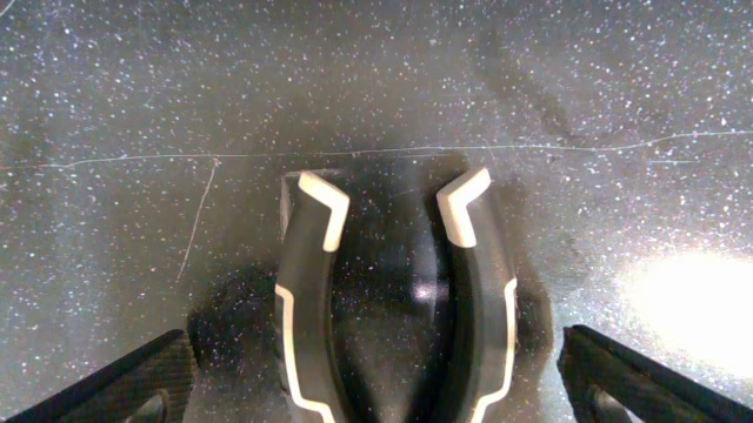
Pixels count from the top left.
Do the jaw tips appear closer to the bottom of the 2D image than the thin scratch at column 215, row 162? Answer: Yep.
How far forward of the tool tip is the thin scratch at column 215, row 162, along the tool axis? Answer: 0.017 m.
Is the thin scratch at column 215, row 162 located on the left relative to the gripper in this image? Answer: Yep.
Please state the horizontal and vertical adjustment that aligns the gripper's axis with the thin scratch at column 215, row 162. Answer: Left: 0.039 m and up: 0.044 m.
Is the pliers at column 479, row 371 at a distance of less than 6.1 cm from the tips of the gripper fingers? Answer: Yep.
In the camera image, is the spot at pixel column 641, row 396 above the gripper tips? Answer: Nope.
